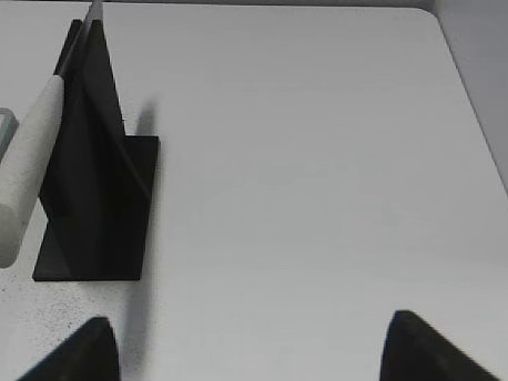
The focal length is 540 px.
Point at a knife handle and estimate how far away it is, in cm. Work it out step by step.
Pixel: (17, 183)
Endpoints: (1, 162), (44, 176)
Span in pixels = sqrt((44 - 1)**2 + (176 - 162)**2) = 45 px
True span ~ 2.3 cm
Distance = focal length * true span / span in pixels = 540 * 2.3 / 45 = 27.6 cm
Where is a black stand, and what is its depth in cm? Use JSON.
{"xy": [98, 185], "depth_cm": 39.4}
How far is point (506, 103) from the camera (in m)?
0.47
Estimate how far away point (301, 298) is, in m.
0.40
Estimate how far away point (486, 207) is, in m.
0.46
